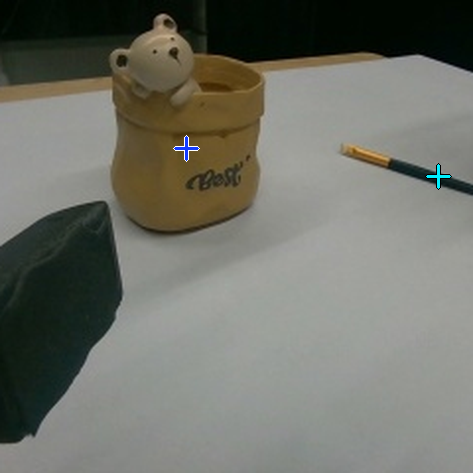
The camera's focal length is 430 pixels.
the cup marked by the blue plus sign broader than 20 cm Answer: No.
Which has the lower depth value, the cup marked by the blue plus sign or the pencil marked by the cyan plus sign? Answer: The cup.
